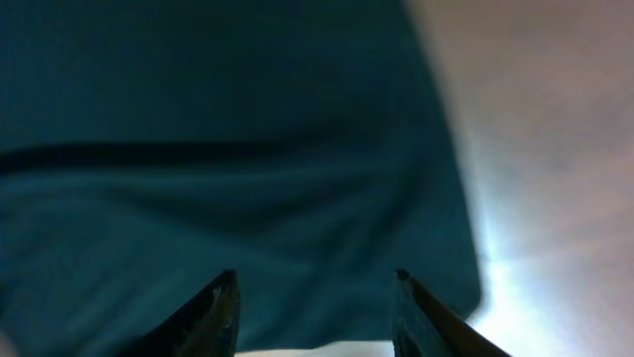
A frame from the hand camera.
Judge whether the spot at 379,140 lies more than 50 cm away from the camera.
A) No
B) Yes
A)
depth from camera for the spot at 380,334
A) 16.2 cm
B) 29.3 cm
B)
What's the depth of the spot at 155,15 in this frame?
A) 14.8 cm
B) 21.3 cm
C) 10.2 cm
B)
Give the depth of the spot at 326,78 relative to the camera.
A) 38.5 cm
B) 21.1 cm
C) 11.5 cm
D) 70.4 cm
B)
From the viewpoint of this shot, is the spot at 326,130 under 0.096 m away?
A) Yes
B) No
B)
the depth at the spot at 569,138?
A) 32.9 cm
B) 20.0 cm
B)
